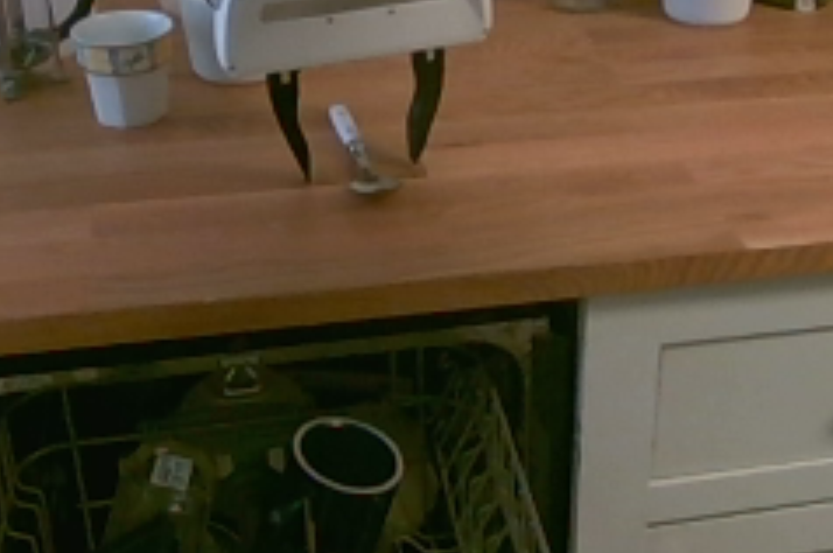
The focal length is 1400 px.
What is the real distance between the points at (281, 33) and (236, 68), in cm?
4.1
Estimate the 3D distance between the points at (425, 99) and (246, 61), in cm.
14.3
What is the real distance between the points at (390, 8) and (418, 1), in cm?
2.1
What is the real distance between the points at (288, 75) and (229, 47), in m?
0.052
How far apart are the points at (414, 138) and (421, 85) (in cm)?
4.4
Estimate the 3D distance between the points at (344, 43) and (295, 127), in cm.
7.6
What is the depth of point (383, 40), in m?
1.007
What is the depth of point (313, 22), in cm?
98.5
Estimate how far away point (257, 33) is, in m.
0.976
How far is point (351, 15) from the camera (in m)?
0.991
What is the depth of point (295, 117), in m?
1.024
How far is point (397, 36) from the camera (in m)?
1.009
